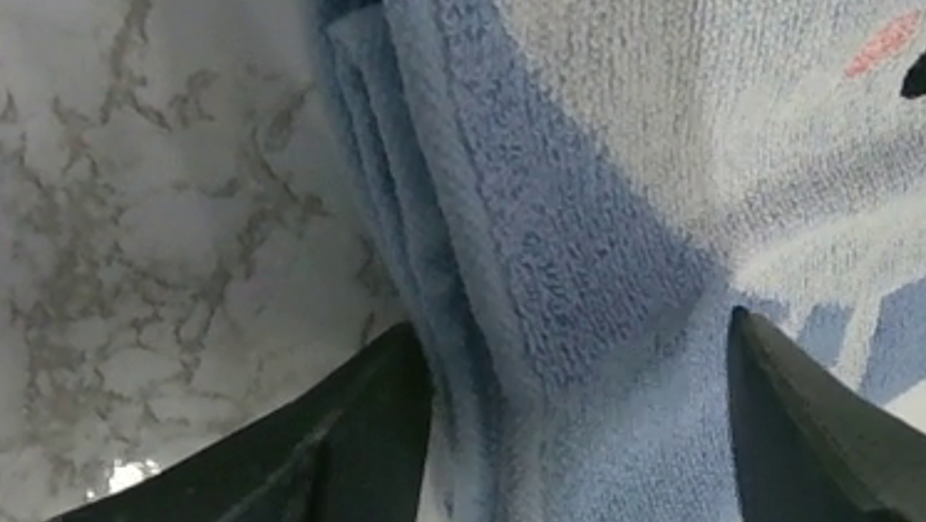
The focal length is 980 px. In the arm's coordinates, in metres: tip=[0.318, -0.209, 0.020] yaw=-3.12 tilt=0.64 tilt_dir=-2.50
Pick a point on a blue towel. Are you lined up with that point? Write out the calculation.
Blue towel: pixel (892, 45)
Spot straight below the gripper: (572, 334)
Error right in the picture ≈ 0.054 m
Error up in the picture ≈ 0.038 m
Picture right, in the arm's axes = (cos(yaw), sin(yaw)) = (cos(-3.12), sin(-3.12)) = (-1.000, -0.022)
Picture up, in the arm's axes = (-sin(yaw), cos(yaw)) = (0.022, -1.000)
Move = error right × picture right + error up × picture up = 0.054 × (-1.000, -0.022) + 0.038 × (0.022, -1.000) = (-0.053, -0.039) m
New position = tip + move = (0.318, -0.209) + (-0.053, -0.039) = (0.265, -0.248) m
Length of the move = √((-0.053)² + (-0.039)²) = 0.066 m
Lined up (within 0.02 m)? 0.066 ≥ 0.02, so no
